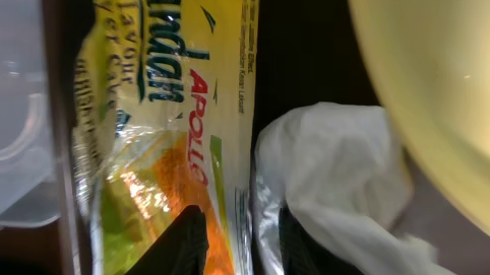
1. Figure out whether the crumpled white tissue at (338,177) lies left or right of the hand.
right
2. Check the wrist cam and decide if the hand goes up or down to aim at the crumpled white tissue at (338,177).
Move up in the image.
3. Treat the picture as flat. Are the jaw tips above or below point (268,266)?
The jaw tips appear above point (268,266) in the picture.
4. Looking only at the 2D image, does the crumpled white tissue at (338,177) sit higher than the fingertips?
Yes.
